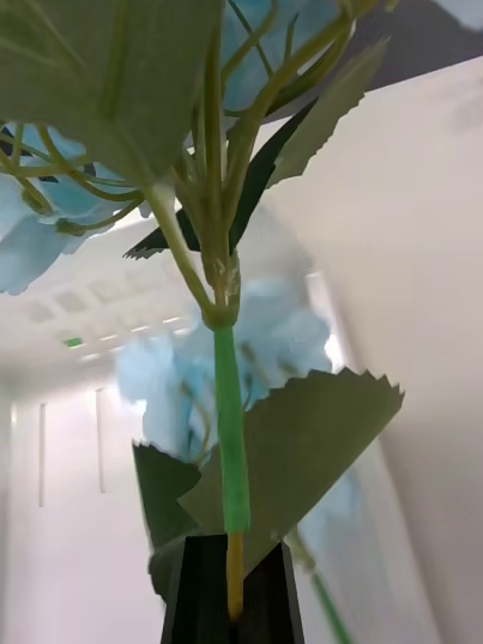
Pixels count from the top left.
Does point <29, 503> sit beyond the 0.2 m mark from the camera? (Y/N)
Y
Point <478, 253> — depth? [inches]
13.1 in
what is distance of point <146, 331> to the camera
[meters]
0.342 m
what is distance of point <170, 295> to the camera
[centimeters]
31.4 cm
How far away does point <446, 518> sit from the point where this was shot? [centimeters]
27.4 cm
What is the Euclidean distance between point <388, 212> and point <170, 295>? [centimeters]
18.2 cm
